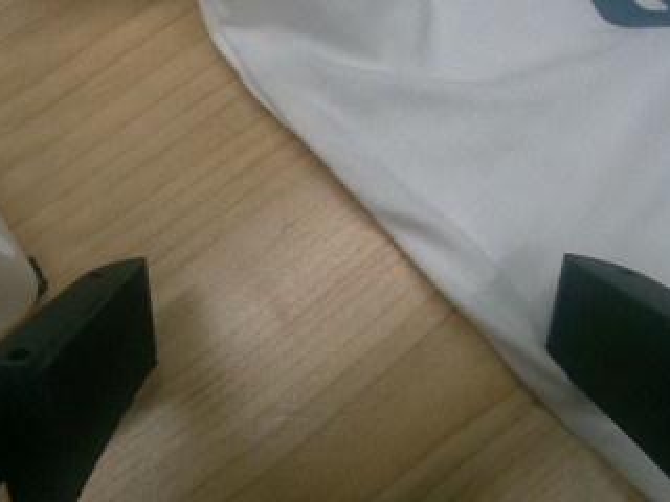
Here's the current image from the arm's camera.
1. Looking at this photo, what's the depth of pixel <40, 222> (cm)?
11.2 cm
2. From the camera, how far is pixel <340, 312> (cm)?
10.6 cm
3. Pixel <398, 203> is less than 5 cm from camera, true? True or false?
false
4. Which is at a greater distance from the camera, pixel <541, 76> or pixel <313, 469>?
pixel <541, 76>
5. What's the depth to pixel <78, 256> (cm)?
10.9 cm
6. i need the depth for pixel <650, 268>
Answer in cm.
11.0 cm
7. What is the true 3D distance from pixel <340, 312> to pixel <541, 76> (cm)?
8.3 cm
